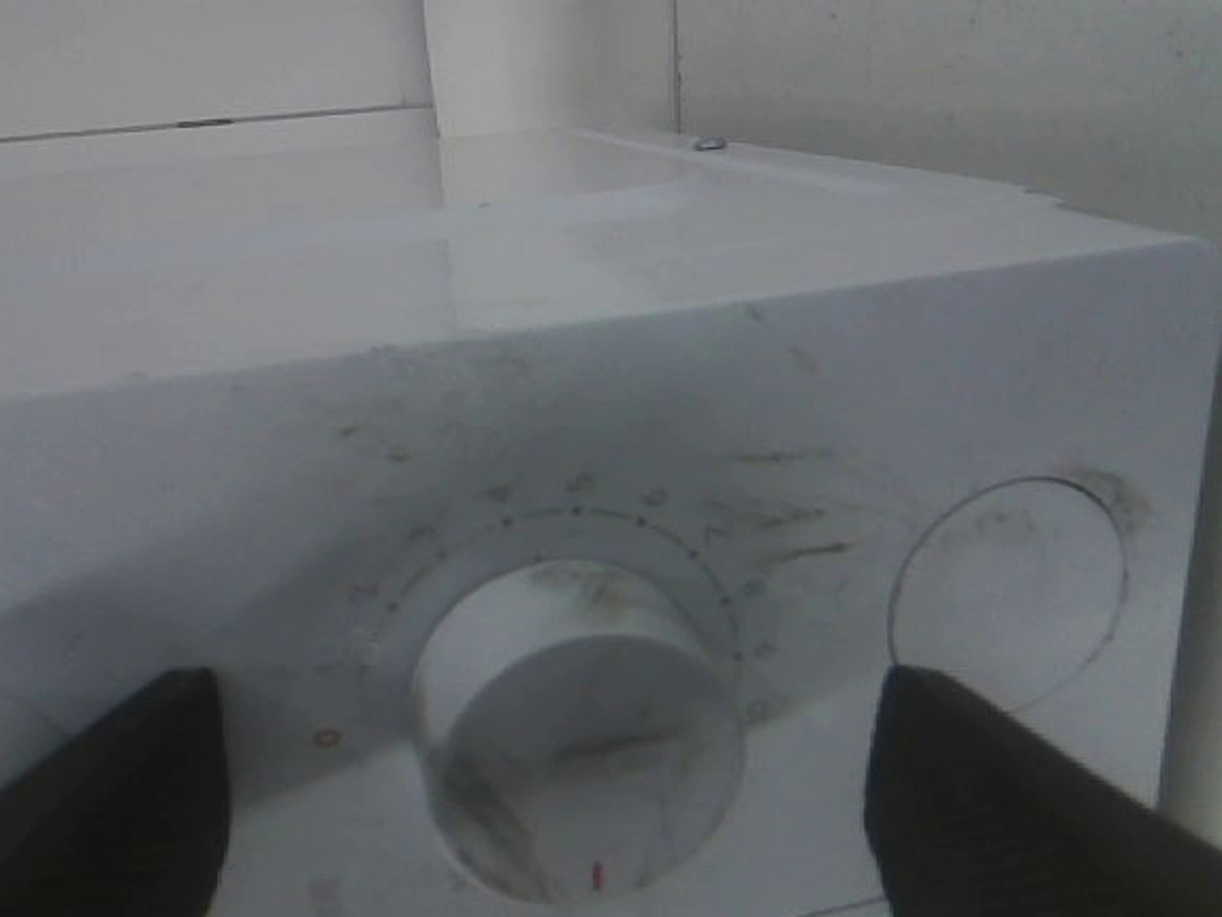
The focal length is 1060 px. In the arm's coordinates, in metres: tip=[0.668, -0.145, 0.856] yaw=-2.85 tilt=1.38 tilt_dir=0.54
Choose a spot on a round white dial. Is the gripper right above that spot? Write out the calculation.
Round white dial: at (579, 715)
Going straight down, the gripper lands at: (542, 746)
Gap right in the image ≈ 0.002 m
Gap up in the image ≈ 0.006 m
Image right, in the arm's axes = (cos(yaw), sin(yaw)) = (cos(-2.85), sin(-2.85)) = (-0.958, -0.287)
Image up, in the arm's axes = (-sin(yaw), cos(yaw)) = (0.287, -0.958)
Move = gap right * image right + gap up * image up = 0.002 * (-0.958, -0.287) + 0.006 * (0.287, -0.958) = (0.000, -0.006) m
New position = tip + move = (0.668, -0.145) + (0.000, -0.006) = (0.668, -0.151) m
Length of the move = sqrt(0.000^2 + (-0.006)^2) = 0.006 m
Lined up (within 0.02 m)? 0.006 < 0.02, so yes
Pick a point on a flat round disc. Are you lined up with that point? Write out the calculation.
Flat round disc: at (1009, 589)
Going straight down, the gripper lands at: (542, 746)
Gap right in the image ≈ -0.014 m, ignoring height (the point only appears right of the landing spot because of the viewpoint)
Gap up in the image ≈ 0.000 m
Image right, in the arm's axes = (cos(yaw), sin(yaw)) = (cos(-2.85), sin(-2.85)) = (-0.958, -0.287)
Image up, in the arm's axes = (-sin(yaw), cos(yaw)) = (0.287, -0.958)
Move = gap right * image right + gap up * image up = -0.014 * (-0.958, -0.287) + 0.000 * (0.287, -0.958) = (0.013, 0.004) m
New position = tip + move = (0.668, -0.145) + (0.013, 0.004) = (0.681, -0.141) m
Length of the move = sqrt(0.013^2 + 0.004^2) = 0.014 m
Lined up (within 0.02 m)? 0.014 < 0.02, so yes
